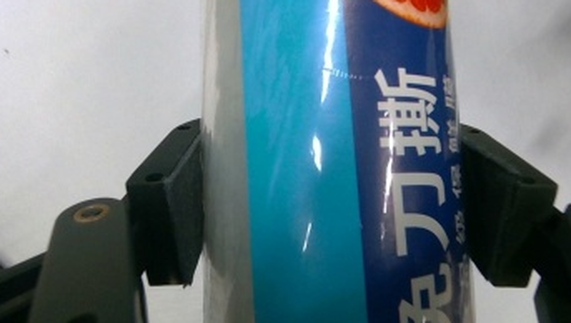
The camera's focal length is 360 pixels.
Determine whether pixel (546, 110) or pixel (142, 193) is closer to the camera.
Pixel (142, 193).

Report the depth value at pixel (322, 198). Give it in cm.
Roughly 6.8 cm.

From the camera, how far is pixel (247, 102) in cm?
Roughly 7.3 cm.

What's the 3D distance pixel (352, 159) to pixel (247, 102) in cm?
Roughly 2.4 cm.

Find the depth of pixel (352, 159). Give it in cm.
Roughly 6.8 cm.

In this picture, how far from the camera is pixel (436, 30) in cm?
Roughly 7.8 cm.

